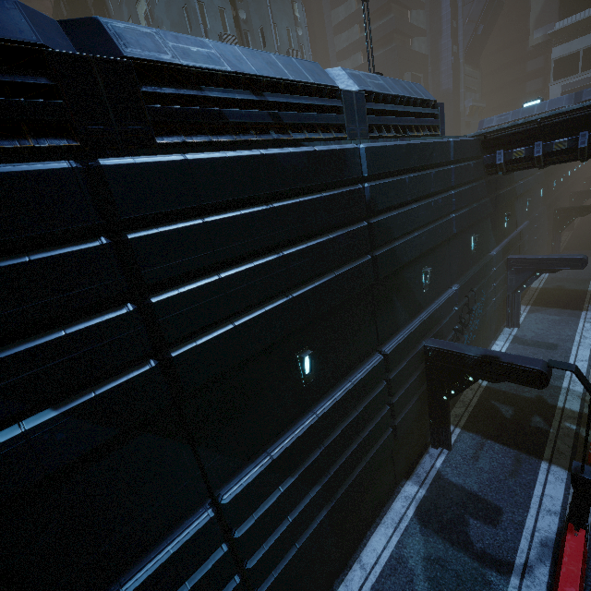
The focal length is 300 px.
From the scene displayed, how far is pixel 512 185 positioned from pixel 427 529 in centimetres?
1909

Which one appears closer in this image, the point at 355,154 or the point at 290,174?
the point at 290,174

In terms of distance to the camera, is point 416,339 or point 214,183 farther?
point 416,339

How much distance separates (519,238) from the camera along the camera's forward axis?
67.0ft

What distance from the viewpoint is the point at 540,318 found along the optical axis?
66.7 feet

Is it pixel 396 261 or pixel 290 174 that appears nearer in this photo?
pixel 290 174

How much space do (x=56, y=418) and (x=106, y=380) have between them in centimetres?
65

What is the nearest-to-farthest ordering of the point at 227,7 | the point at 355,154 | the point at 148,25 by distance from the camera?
1. the point at 355,154
2. the point at 227,7
3. the point at 148,25

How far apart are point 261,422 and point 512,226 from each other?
2157 centimetres

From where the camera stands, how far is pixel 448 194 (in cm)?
1139

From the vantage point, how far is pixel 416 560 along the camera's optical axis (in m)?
8.99

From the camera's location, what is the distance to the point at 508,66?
52.1 metres

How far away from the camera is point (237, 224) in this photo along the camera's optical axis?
5.20 meters

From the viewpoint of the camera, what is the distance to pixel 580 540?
7918 millimetres

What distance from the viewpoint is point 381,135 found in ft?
28.6

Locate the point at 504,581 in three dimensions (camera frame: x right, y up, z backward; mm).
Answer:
(5773, -7889, -8156)

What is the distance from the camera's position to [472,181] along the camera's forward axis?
1364cm

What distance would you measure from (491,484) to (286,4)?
32.1 metres

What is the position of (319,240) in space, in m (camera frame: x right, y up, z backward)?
(0.56, 1.25, -6.71)

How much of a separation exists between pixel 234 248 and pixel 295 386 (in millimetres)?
3552

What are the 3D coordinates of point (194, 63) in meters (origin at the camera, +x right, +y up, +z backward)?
(-1.70, 3.91, -4.98)

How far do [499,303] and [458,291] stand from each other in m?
7.41

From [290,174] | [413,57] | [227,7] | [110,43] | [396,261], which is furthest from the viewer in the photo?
[413,57]
